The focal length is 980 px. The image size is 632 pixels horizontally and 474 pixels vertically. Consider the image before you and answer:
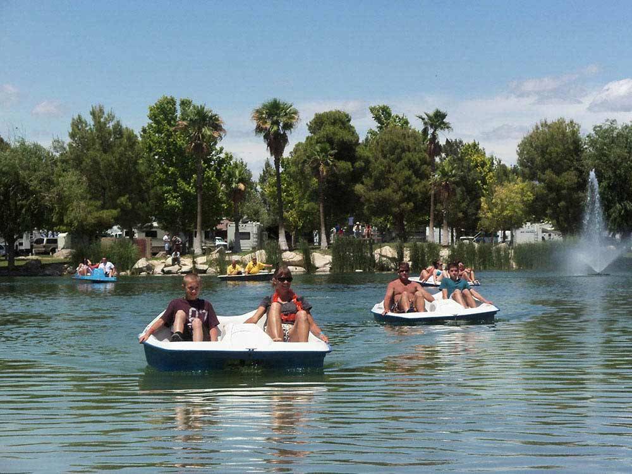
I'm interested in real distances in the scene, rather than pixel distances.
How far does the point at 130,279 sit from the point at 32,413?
2062 inches

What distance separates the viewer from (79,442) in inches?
385

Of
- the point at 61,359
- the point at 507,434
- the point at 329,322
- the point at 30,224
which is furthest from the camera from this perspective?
the point at 30,224

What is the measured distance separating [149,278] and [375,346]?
45994 millimetres

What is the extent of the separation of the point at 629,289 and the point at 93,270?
30.8 meters

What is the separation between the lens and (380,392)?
43.5 feet

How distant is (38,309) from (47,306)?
2.14 metres

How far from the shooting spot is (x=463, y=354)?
60.4 ft

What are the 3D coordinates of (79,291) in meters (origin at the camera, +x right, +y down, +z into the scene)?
(-11.58, 2.65, 48.25)

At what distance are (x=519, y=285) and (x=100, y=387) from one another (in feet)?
113

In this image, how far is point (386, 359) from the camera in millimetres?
17641

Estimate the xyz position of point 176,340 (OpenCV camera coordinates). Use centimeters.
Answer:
(-215, 159, 1514)

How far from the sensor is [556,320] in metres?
26.8

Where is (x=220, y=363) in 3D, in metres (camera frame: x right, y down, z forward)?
(-1.44, 1.89, 14.75)

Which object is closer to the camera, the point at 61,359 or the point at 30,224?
the point at 61,359

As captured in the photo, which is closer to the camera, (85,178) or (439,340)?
(439,340)

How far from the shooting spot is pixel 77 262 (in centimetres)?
7119

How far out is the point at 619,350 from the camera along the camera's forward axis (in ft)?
61.7

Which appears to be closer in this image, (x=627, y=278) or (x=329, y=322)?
(x=329, y=322)

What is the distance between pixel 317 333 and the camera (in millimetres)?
15844

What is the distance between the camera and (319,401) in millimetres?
12430

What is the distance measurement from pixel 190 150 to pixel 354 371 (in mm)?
64717

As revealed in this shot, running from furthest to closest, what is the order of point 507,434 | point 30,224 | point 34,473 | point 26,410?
point 30,224
point 26,410
point 507,434
point 34,473
